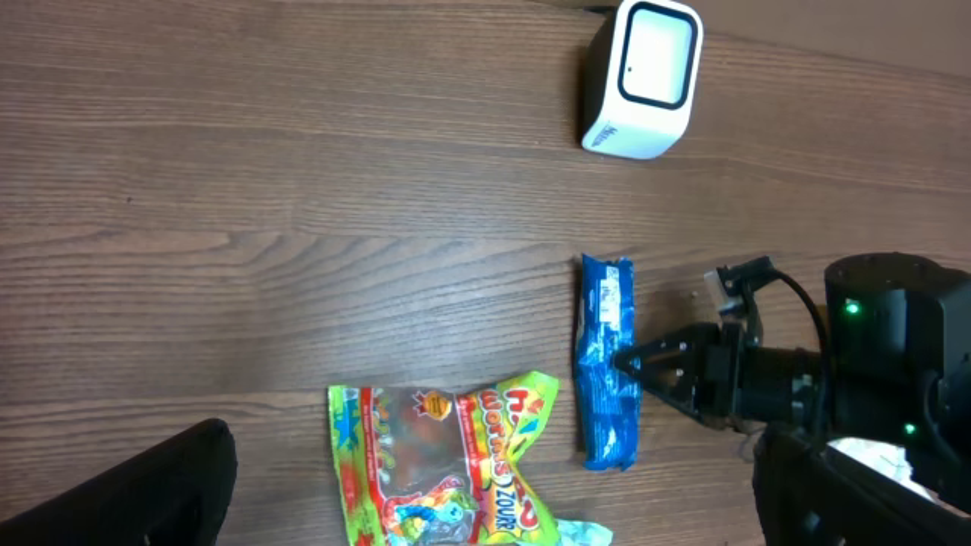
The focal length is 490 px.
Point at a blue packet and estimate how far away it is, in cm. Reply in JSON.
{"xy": [609, 392], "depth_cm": 41.2}
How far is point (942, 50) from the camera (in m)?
0.684
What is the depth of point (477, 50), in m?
0.475
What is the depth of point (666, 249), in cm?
49.6
